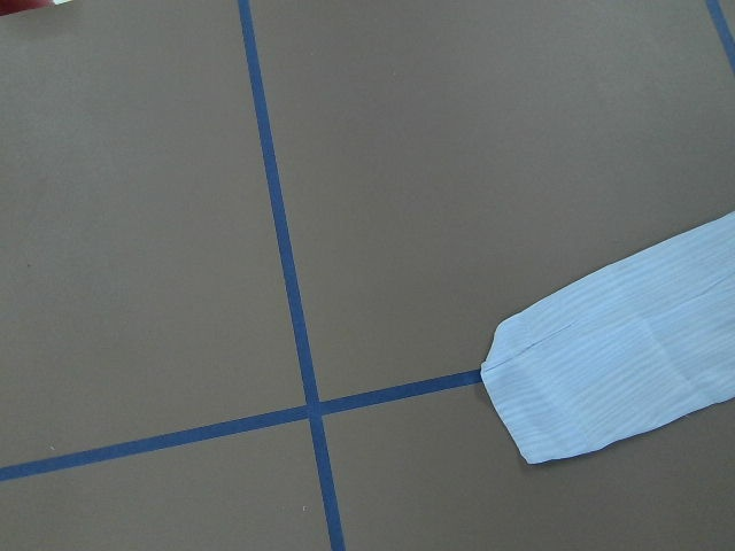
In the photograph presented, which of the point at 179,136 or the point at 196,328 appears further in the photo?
the point at 179,136

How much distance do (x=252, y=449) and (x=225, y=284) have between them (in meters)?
0.129

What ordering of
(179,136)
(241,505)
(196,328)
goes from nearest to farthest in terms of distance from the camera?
(241,505)
(196,328)
(179,136)

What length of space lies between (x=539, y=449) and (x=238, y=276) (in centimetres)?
26.4

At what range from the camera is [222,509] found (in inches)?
15.51

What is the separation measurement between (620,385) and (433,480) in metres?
0.156

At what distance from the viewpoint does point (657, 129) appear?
43.8 centimetres

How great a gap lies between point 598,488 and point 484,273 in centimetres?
17.7

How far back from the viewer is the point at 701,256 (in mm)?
414

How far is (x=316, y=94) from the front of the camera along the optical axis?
1.494 feet

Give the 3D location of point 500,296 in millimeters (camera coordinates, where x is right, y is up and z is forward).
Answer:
(103, -14, 416)

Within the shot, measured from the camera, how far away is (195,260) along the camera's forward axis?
1.413 feet

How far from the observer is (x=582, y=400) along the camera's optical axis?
396 millimetres

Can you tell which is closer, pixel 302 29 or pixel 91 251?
pixel 91 251

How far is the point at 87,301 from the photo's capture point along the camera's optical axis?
427 mm

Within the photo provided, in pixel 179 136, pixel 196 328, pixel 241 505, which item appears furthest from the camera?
pixel 179 136

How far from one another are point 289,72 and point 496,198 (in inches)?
8.14

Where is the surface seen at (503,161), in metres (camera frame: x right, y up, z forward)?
(0.111, 0.096, 0.438)

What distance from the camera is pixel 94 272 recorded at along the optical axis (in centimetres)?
43.2

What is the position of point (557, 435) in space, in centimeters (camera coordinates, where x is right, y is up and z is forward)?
(13.9, -11.5, 39.1)

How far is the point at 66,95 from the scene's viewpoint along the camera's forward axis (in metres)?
0.464

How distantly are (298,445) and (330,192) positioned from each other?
20.1 centimetres
